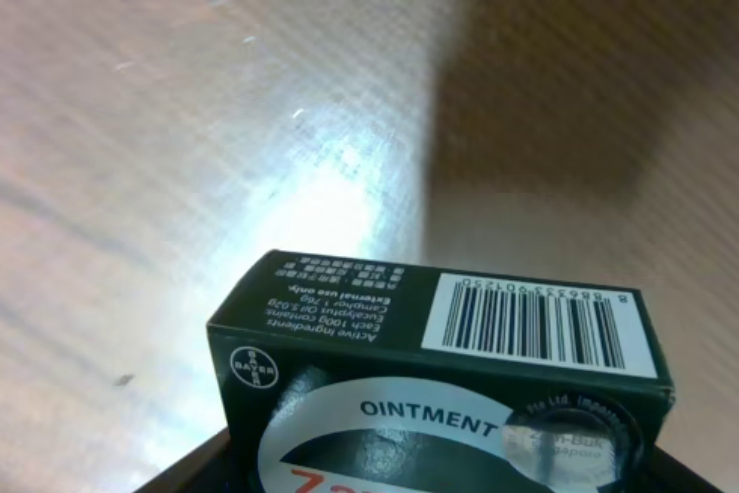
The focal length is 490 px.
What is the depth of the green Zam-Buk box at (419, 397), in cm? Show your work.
True size ≈ 6.1 cm
Endpoints: (222, 397), (673, 397)
Apparent size = 673 - 222 = 451 px
Distance from the camera = focal length × true size / apparent size = 490 × 6.1 / 451 = 6.6 cm
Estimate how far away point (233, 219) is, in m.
0.165
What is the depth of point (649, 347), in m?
0.064
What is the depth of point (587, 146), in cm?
13.9
